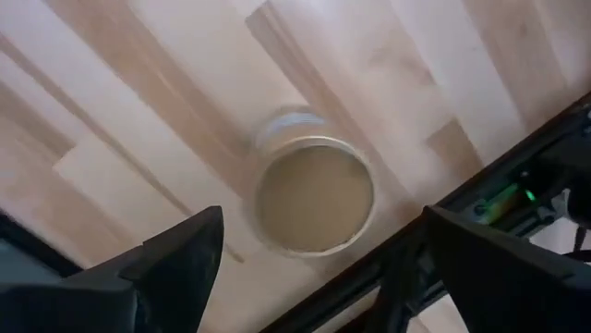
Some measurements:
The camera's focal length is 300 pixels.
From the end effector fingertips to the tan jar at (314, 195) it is 0.8 in.
